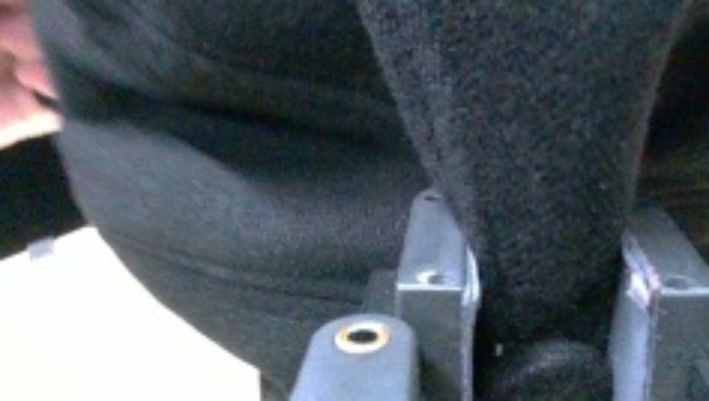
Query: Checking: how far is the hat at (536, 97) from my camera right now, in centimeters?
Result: Approximately 7.1 cm
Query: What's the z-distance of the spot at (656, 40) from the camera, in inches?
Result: Approximately 2.6 in
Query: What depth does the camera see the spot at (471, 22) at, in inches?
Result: Approximately 2.7 in
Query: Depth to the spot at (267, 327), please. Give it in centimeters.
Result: Approximately 12.5 cm
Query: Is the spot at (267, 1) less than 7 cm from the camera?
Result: Nope
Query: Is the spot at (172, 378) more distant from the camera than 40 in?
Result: Nope
